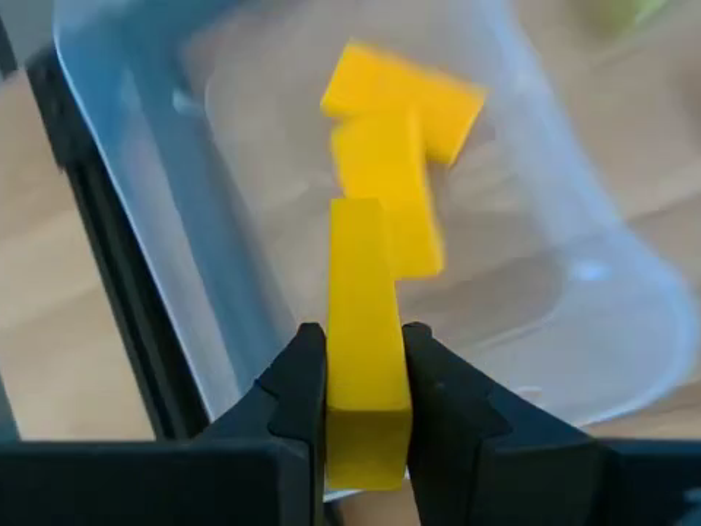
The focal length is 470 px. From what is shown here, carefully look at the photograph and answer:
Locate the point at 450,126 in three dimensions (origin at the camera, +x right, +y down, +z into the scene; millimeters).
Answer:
(39, -53, 188)

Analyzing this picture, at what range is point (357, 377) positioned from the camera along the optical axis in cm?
8.5

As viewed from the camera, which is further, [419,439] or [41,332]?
[41,332]

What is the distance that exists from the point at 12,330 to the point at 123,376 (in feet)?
0.269

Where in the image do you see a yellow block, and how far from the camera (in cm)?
(364, 345), 9.3 cm

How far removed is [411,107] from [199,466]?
17.7 centimetres

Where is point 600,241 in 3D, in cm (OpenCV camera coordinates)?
(9.9, -0.8, 19.5)

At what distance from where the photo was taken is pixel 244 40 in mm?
224

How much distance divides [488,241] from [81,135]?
0.194 meters

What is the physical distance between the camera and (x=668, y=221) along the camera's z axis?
0.621 feet

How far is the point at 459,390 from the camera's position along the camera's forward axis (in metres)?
0.074

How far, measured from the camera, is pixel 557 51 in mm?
196

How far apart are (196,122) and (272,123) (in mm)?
39

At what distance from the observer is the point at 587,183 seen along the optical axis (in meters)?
0.195

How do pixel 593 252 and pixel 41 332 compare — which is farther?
pixel 41 332

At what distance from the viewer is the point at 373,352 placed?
91 millimetres

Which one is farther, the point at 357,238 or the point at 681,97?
the point at 681,97

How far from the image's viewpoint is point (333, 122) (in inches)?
8.57
